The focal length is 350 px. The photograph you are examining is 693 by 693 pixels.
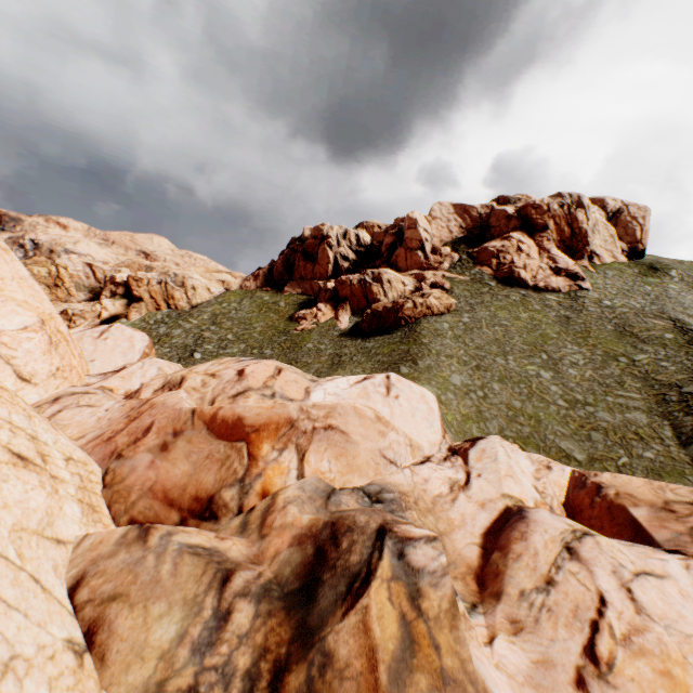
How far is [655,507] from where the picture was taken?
10.1 meters

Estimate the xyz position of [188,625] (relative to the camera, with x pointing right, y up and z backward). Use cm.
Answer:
(-233, -412, -512)

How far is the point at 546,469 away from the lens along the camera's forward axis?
17656mm

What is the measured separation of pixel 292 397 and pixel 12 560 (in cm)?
848

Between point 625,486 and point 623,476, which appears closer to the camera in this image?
point 625,486

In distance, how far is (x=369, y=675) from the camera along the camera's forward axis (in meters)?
4.53

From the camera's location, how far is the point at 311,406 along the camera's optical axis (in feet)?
29.5

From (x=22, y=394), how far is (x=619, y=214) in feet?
255

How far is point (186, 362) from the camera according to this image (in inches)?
1582

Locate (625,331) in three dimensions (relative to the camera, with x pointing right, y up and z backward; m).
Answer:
(30.38, 1.59, -37.75)

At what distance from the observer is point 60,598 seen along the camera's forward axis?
5.12 meters

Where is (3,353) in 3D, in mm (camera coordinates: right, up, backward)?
(-11838, -243, -11969)

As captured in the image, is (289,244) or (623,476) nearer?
(623,476)

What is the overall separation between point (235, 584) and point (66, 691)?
6.89ft

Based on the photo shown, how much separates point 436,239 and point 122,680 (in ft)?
196

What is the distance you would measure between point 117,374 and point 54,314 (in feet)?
12.0

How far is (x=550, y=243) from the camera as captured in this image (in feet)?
168

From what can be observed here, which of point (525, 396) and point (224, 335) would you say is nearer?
point (525, 396)

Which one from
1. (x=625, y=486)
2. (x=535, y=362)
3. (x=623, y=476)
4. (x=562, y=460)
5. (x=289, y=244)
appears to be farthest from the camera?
(x=289, y=244)

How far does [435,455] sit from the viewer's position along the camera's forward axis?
37.8 feet

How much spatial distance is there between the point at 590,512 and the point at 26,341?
20999 millimetres

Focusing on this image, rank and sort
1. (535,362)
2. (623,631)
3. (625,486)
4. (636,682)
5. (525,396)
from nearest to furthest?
(636,682) < (623,631) < (625,486) < (525,396) < (535,362)

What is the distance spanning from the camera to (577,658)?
5.40m
